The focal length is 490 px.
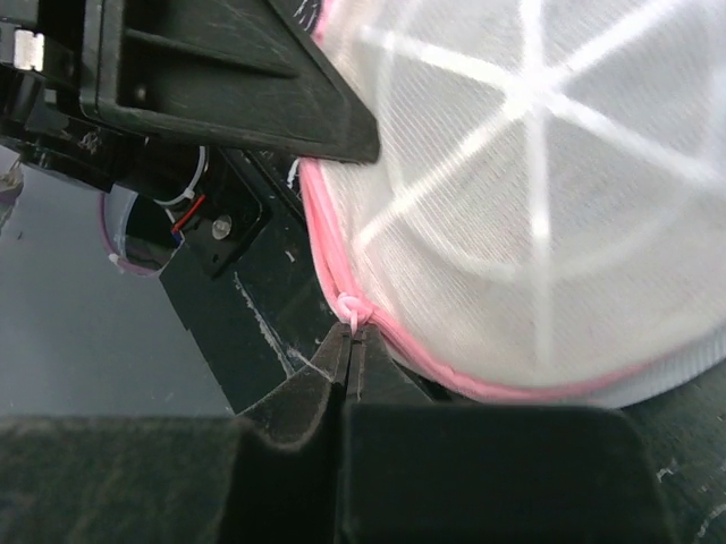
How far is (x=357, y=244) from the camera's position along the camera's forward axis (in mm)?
148

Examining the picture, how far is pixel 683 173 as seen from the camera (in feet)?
0.385

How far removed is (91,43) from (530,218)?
12.6cm

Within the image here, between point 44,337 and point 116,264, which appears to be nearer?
point 116,264

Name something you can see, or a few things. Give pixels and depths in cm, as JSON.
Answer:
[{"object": "bag", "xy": [579, 192], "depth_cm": 12.3}]

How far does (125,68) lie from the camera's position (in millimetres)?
137

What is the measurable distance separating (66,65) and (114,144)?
0.212m

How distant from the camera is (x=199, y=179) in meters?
0.386

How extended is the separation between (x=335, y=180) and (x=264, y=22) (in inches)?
2.04

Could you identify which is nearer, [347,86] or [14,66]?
[14,66]

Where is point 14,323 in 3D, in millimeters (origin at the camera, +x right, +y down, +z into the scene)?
(-372, 55, 531)

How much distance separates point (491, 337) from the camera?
0.450 feet

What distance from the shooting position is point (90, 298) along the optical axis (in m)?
0.460

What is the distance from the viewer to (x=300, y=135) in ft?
0.505

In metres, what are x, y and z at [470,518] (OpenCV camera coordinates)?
(0.006, 0.015, 0.029)

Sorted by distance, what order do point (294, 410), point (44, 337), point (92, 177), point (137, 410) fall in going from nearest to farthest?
1. point (294, 410)
2. point (92, 177)
3. point (137, 410)
4. point (44, 337)

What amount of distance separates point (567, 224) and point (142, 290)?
379 mm

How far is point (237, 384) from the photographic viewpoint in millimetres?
332
